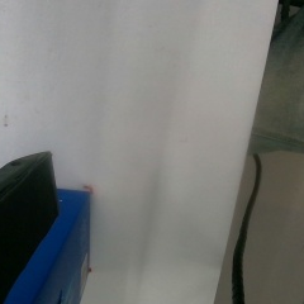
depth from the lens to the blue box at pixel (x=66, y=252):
19.8 cm.
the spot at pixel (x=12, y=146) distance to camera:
25.5 cm.
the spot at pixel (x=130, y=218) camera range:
27.6 cm.
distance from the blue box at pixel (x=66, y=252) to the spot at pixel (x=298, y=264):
111.2 cm.
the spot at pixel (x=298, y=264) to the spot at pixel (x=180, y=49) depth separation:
81.0 cm.
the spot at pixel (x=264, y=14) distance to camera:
22.0 cm.
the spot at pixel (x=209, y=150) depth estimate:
25.4 cm.
